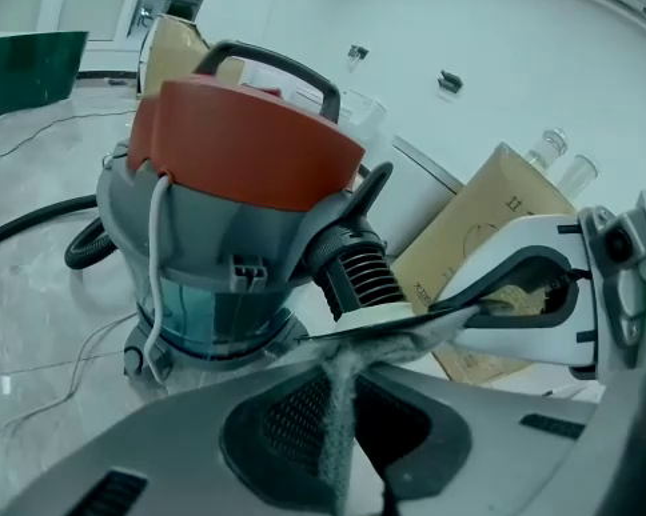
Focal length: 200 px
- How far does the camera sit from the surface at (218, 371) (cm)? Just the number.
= 31.0
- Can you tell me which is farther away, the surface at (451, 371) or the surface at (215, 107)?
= surface at (451, 371)
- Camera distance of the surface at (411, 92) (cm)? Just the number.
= 131.6
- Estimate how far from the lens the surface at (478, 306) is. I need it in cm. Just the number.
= 10.1
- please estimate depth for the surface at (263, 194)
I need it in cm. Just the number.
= 12.3
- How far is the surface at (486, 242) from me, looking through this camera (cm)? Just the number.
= 10.6
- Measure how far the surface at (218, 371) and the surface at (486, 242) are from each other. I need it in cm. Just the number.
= 41.4
